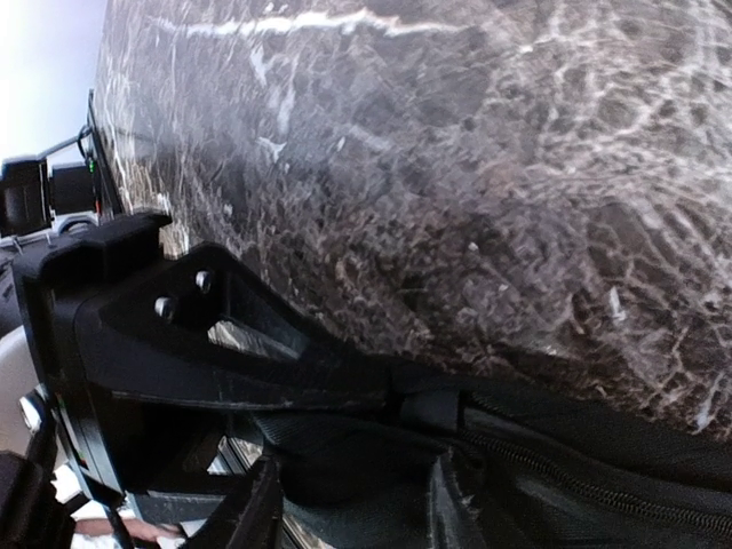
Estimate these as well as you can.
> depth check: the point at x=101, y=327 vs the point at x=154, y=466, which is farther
The point at x=154, y=466, it's more distant.
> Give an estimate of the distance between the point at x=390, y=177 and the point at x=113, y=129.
Close to 38.5 cm.
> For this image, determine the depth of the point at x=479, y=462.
It's roughly 8.6 cm from the lens.
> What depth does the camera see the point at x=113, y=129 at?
34.5 cm.
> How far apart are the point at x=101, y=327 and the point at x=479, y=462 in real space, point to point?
It's about 9.6 cm.
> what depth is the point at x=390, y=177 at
Roughly 10.1 cm from the viewpoint.
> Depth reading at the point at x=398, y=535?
It's about 9.4 cm away.
